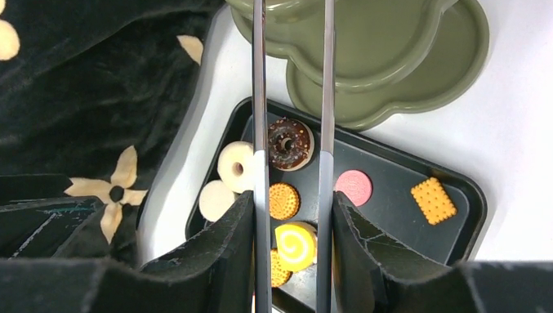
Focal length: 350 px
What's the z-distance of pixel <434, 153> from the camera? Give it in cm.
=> roughly 40.3 cm
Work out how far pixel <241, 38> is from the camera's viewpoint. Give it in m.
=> roughly 0.540 m
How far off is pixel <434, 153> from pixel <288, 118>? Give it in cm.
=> roughly 19.1 cm
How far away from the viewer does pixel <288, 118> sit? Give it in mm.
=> roughly 478 mm
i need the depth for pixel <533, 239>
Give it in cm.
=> roughly 35.1 cm
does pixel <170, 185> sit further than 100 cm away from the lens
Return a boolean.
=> false
